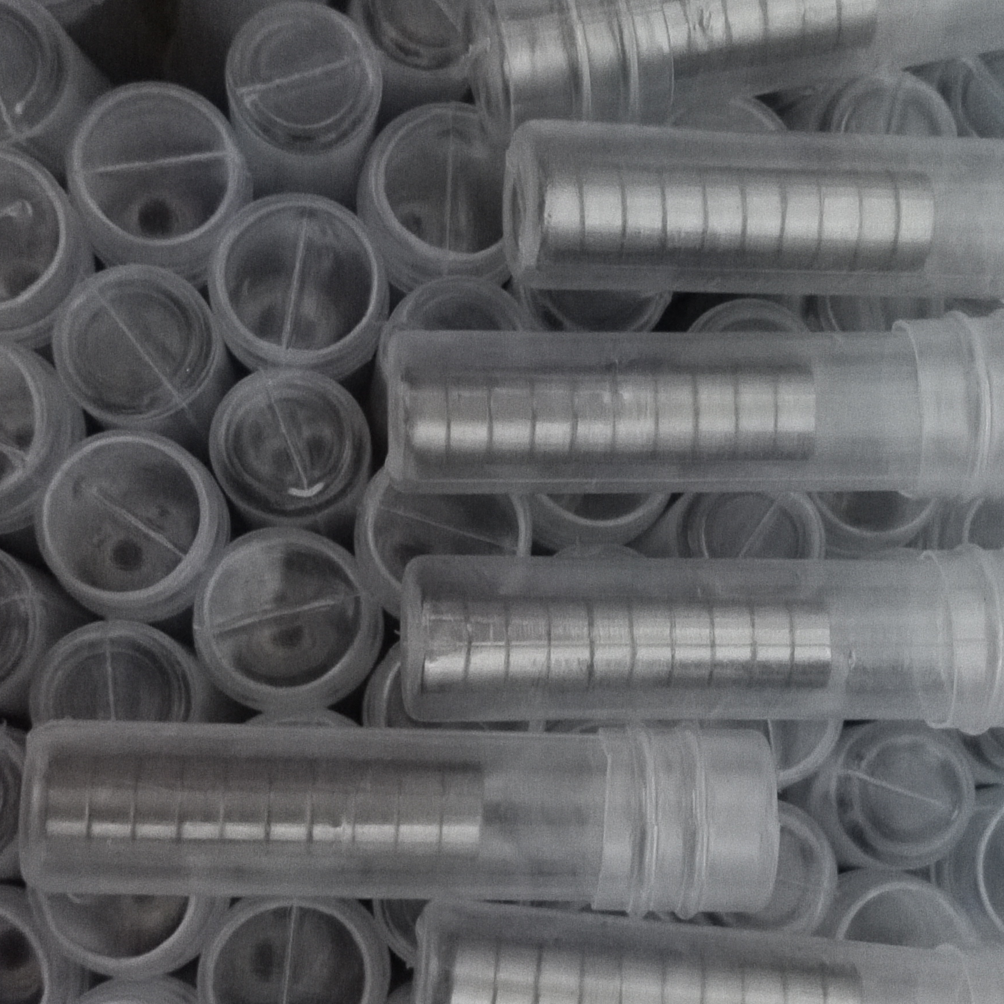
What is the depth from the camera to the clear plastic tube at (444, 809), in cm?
22.8
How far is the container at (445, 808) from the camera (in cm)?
22.8
